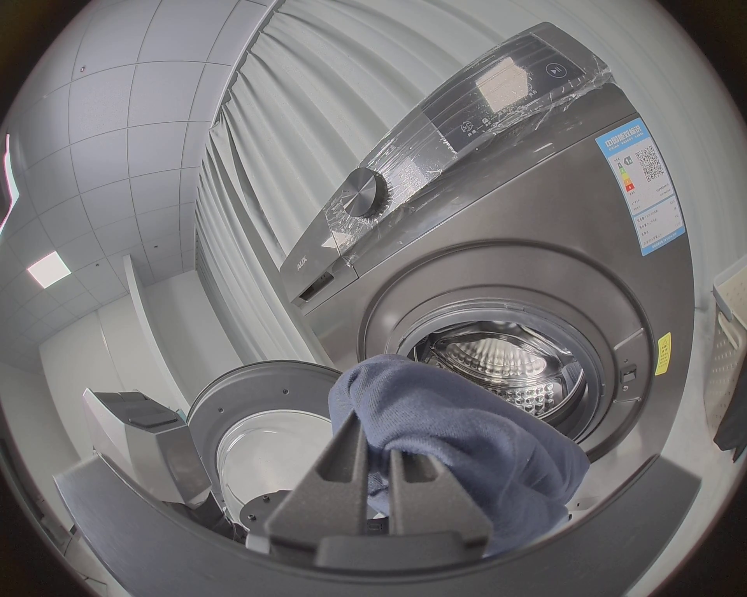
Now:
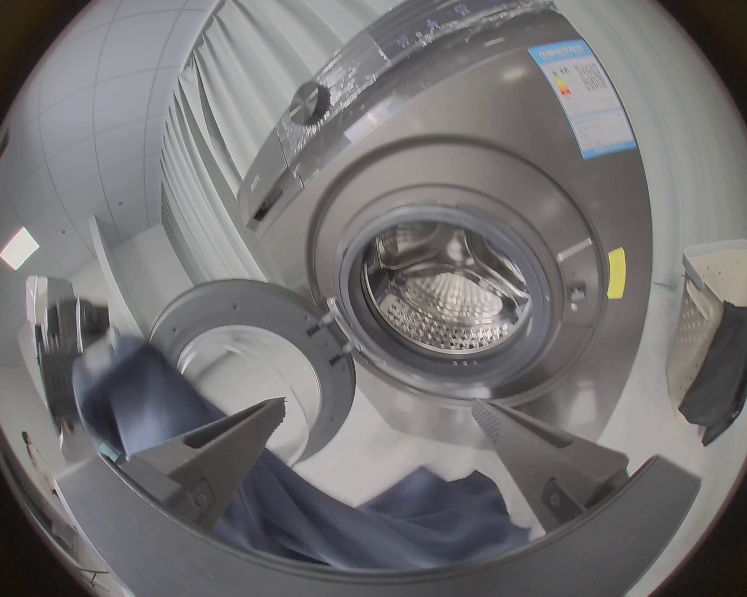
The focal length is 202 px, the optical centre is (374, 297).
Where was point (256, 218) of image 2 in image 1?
[302, 297]
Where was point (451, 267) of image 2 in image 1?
[495, 333]
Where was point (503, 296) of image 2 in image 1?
[547, 356]
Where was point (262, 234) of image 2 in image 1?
[308, 312]
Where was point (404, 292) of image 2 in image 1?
[446, 357]
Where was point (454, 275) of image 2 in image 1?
[497, 340]
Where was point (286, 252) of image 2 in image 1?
[335, 333]
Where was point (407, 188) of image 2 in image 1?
[469, 287]
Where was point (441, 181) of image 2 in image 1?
[504, 283]
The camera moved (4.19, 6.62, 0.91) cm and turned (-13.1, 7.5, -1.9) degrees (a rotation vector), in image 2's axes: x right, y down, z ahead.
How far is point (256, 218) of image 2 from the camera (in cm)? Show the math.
Same point in image 1: (302, 297)
Lens distortion: too large to triangulate
Depth by eye ≈ 35.5 cm
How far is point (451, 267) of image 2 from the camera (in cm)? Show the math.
Same point in image 1: (495, 333)
Lens distortion: too large to triangulate
Depth by eye ≈ 53.2 cm
